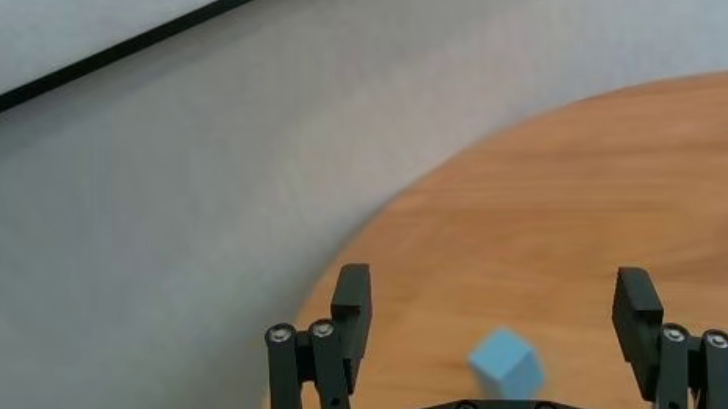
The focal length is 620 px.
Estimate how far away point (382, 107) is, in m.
0.608
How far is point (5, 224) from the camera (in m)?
0.454
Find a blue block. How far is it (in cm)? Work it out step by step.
Position in the image: (504, 364)
Endpoints: (479, 381), (535, 353)
Size in pixels = √((535 - 479)² + (381 - 353)²) = 63 px
Real size ≈ 3.6 cm
Depth = focal length · real size / size in pixels = 620 · 3.6 / 63 = 35.4 cm
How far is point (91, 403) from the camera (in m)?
0.509
